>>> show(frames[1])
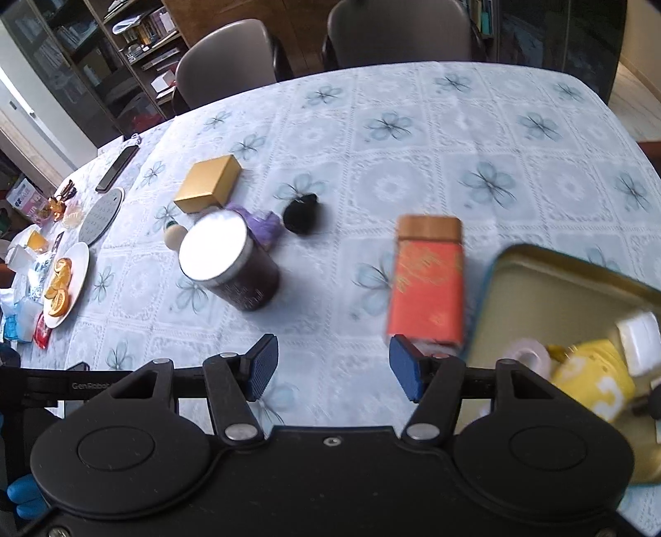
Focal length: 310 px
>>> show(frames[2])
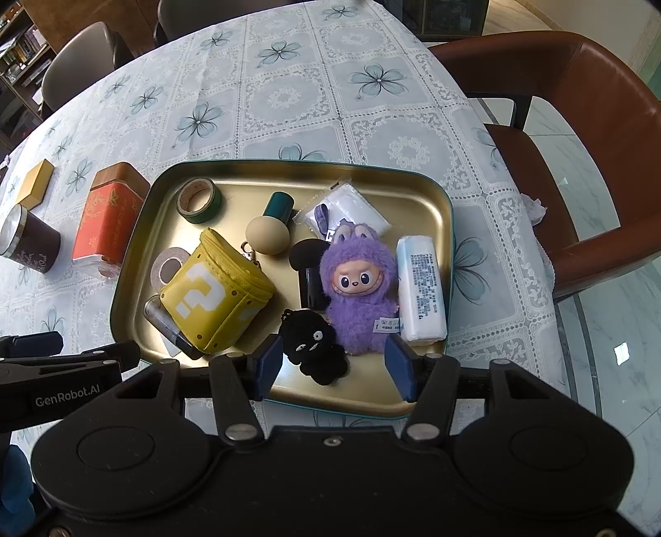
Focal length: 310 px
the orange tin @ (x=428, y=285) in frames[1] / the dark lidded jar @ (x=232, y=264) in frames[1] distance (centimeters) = 17
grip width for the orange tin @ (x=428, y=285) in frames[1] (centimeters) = 6
